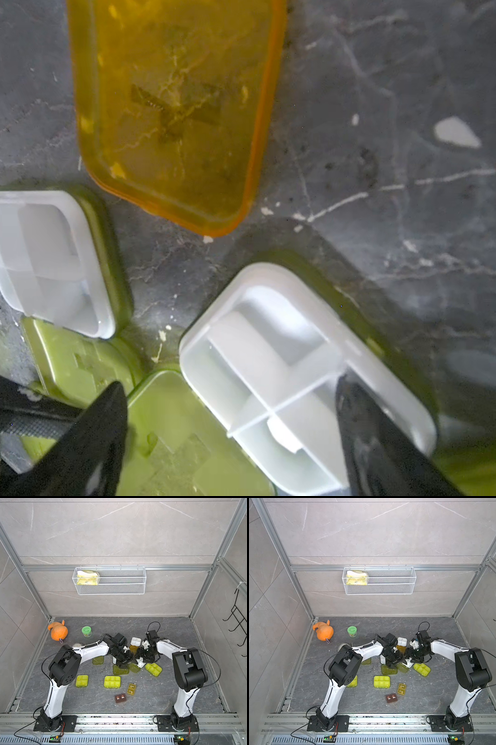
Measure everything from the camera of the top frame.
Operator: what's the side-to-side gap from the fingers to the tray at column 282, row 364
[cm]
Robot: About 1.4 cm right.
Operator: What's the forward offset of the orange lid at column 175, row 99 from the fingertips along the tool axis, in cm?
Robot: The orange lid at column 175, row 99 is 4.3 cm ahead.
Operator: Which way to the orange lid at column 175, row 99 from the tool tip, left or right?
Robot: Hmm, left.
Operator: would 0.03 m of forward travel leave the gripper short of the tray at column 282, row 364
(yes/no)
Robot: No
